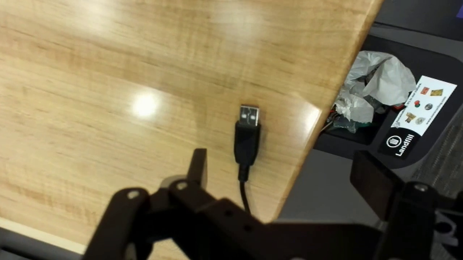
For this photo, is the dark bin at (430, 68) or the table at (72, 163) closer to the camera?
table

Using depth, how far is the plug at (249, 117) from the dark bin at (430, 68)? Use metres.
0.586

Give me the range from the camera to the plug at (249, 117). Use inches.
6.8

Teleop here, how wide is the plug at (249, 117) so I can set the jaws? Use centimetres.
1.6

